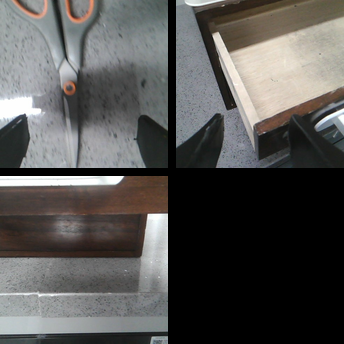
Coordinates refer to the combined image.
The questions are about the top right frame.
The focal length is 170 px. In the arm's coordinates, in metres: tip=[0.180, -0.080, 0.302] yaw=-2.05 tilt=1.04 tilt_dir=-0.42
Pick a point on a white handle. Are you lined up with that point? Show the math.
White handle: at (343, 122)
Where the gripper would land if lowered straight down: (256, 131)
Offset right in the image ≈ 0.076 m
Offset up in the image ≈ 0.019 m
Image right, in the arm's axes = (cos(yaw), sin(yaw)) = (cos(-2.05), sin(-2.05)) = (-0.461, -0.887)
Image up, in the arm's axes = (-sin(yaw), cos(yaw)) = (0.887, -0.461)
Move = offset right × image right + offset up × image up = 0.076 × (-0.461, -0.887) + 0.019 × (0.887, -0.461) = (-0.018, -0.076) m
Goal = tip + move = (0.180, -0.080) + (-0.018, -0.076) = (0.162, -0.156) m
Length of the move = √((-0.018)² + (-0.076)²) = 0.078 m
Lined up (within 0.02 m)? 0.078 ≥ 0.02, so no
